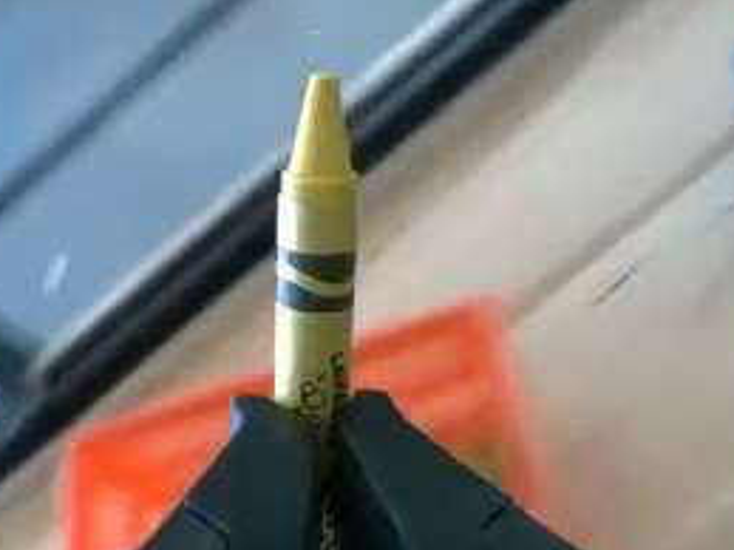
estimated depth of the yellow crayon at column 310, row 248 (cm) = 9.4
the spot at column 276, row 474 vs the spot at column 704, row 537 nearer camera = spot at column 276, row 474
the yellow crayon at column 310, row 248 distance from the spot at column 718, row 511 (cm) = 22.2
depth of the spot at column 120, row 469 (cm) = 31.0
point-to-point distance the spot at column 262, row 92–the spot at column 715, row 239 (cm) = 146.1
